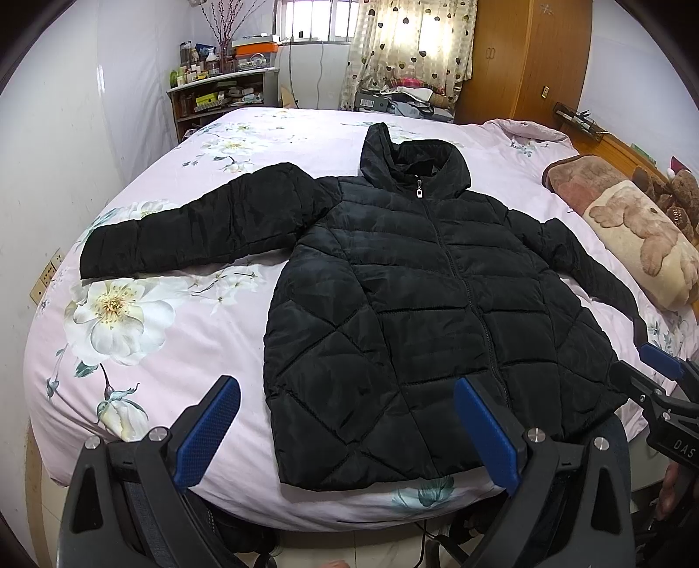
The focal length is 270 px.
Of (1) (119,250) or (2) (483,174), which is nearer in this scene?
(1) (119,250)

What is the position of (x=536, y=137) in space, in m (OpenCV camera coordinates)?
(0.971, -0.821, 0.917)

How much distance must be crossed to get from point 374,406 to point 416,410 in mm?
42

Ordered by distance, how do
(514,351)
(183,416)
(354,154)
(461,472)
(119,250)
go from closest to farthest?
(183,416) < (461,472) < (514,351) < (119,250) < (354,154)

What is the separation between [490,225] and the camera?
452 mm

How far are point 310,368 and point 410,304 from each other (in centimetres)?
13.6

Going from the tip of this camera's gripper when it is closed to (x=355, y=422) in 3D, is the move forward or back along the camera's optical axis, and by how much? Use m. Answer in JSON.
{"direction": "forward", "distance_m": 0.089}

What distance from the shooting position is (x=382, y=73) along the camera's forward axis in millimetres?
1464

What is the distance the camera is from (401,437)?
218 millimetres

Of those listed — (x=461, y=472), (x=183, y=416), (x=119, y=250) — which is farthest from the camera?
(x=119, y=250)

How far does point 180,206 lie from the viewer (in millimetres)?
414

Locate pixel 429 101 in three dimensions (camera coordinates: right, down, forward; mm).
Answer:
(581, -1365, 1420)

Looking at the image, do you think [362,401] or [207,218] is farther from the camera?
[207,218]

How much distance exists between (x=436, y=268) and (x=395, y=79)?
1.848 metres

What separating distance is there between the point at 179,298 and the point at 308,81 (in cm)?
207.1

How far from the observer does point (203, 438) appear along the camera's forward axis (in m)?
0.078

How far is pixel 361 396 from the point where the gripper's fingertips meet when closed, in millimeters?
120

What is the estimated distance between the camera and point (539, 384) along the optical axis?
0.795ft

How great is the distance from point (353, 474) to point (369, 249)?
267 mm

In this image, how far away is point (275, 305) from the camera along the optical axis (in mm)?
274

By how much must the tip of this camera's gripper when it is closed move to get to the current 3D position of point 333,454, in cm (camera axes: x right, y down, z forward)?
(-0.9, 9.2, 6.5)

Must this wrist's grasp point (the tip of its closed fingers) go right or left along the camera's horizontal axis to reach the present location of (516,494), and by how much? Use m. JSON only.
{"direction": "right", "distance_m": 0.044}

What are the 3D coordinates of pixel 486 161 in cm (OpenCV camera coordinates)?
(51.1, -49.8, 78.3)

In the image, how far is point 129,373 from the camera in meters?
0.221

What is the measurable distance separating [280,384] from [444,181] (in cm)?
50.9

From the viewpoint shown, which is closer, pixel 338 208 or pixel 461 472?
pixel 461 472

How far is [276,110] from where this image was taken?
1.032 metres
